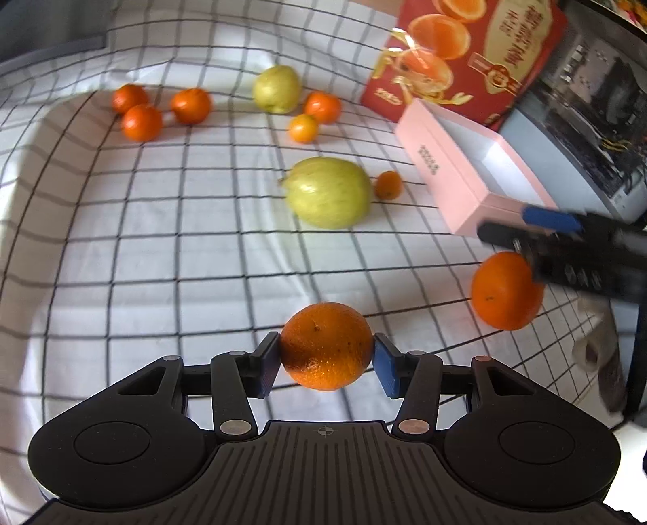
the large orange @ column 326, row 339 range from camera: 13 centimetres
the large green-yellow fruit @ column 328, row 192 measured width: 7 centimetres
